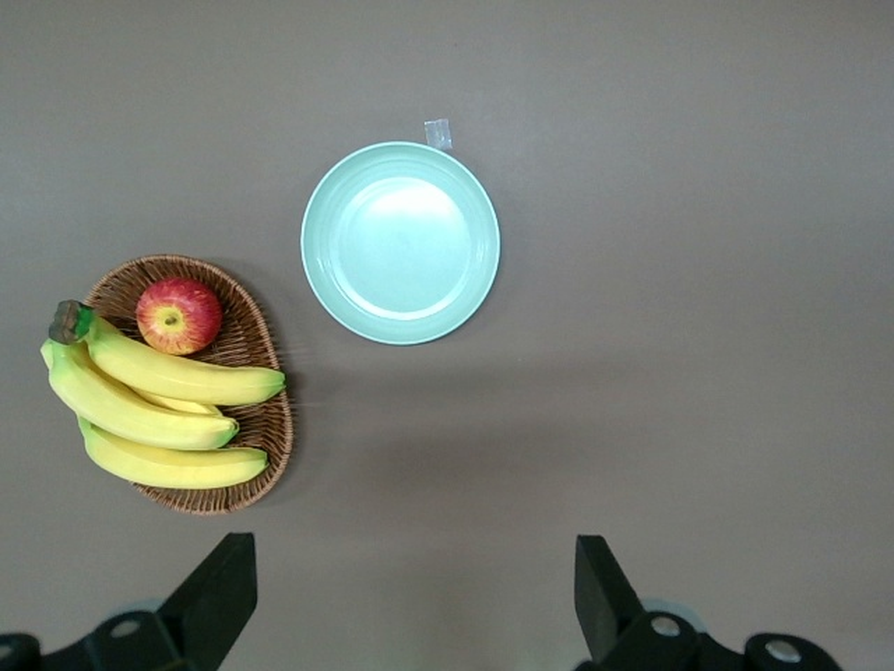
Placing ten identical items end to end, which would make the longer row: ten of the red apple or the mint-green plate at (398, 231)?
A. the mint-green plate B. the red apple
A
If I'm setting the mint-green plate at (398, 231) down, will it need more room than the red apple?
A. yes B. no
A
